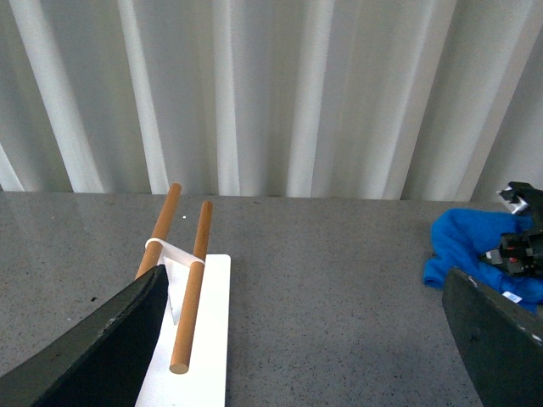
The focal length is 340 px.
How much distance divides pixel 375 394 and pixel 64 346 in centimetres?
36.3

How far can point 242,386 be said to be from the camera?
0.35 metres

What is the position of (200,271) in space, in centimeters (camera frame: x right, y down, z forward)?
(-7.1, 6.4, 34.2)

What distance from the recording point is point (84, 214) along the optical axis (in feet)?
2.03

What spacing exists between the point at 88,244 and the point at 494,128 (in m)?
0.75

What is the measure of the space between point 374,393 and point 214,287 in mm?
235

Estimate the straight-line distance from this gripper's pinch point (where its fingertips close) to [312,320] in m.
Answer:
0.35

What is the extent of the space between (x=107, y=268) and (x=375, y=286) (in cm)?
39.4

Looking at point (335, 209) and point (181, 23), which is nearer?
point (181, 23)

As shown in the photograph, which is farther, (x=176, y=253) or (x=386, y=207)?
(x=386, y=207)

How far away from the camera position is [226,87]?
568mm

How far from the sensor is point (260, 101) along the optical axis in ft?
1.94

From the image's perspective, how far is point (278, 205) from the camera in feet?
2.21

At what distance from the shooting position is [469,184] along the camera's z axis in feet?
2.31

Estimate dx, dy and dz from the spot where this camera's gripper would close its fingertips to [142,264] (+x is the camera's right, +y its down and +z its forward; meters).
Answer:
(-0.126, 0.030, 0.207)

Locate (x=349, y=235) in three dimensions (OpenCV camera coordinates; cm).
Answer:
(13.7, 4.7, 59.6)

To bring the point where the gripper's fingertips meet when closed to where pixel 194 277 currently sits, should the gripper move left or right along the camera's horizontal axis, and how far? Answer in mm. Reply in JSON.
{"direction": "left", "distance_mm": 83}

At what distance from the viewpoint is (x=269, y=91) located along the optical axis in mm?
587

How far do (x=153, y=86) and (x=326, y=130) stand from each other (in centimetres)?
30.7

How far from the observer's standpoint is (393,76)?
580 millimetres

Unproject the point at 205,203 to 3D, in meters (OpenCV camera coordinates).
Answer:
(-0.086, -0.007, 0.446)

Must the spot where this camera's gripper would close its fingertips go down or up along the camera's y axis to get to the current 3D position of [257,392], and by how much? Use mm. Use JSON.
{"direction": "down", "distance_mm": 168}

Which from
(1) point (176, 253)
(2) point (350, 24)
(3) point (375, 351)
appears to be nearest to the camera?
(1) point (176, 253)

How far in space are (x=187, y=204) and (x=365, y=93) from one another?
394mm

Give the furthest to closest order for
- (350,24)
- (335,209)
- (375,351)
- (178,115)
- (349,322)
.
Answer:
(335,209), (178,115), (350,24), (349,322), (375,351)

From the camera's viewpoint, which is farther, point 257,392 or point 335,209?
point 335,209

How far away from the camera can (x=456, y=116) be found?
62.5 centimetres
